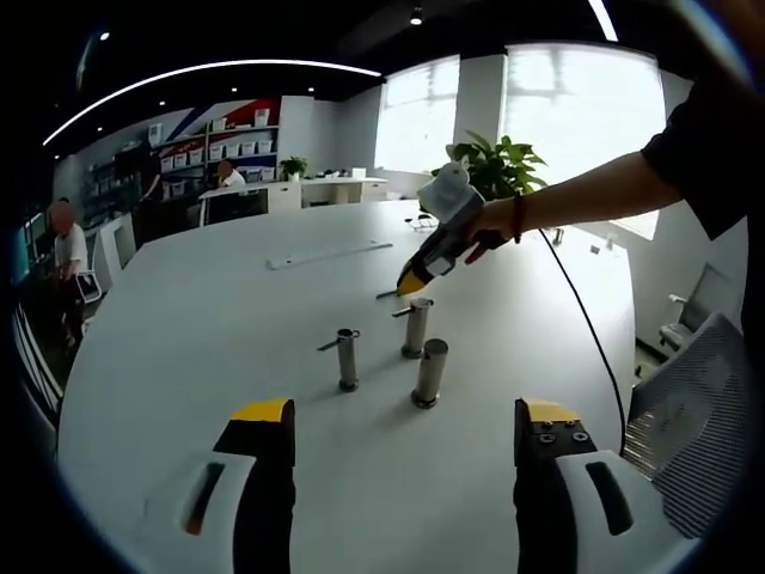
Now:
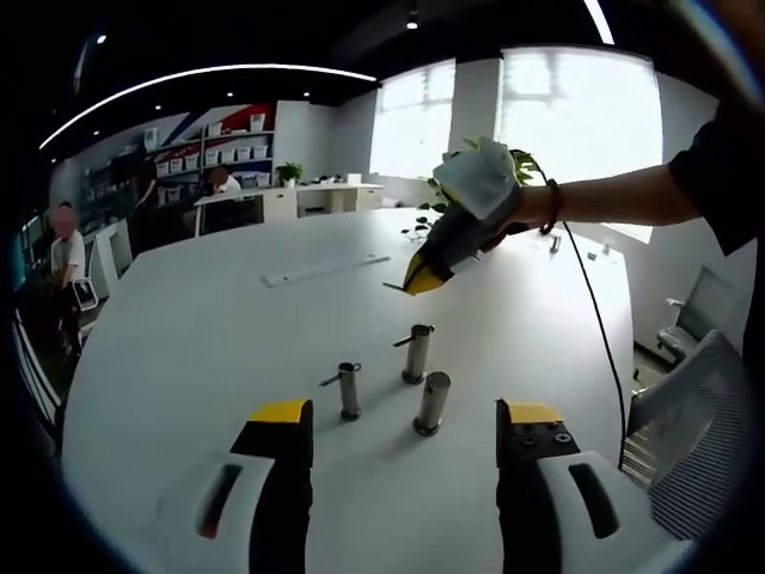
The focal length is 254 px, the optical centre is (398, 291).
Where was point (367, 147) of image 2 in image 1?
[372, 142]
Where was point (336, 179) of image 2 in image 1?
[341, 174]
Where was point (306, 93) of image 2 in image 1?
[311, 89]
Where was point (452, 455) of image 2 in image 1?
[450, 428]
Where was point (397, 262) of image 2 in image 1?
[399, 247]
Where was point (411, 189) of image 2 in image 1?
[415, 183]
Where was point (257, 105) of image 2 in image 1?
[261, 101]
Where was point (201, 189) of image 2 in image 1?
[205, 183]
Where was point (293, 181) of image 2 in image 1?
[298, 175]
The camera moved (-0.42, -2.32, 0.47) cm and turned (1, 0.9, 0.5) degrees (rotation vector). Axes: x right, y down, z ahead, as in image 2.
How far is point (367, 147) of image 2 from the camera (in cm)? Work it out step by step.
Match in image 1: (372, 142)
Lens distortion: too large to triangulate
Estimated depth ~ 411.3 cm
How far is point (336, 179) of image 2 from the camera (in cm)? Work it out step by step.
Match in image 1: (341, 174)
Lens distortion: too large to triangulate
Estimated depth ~ 372.7 cm
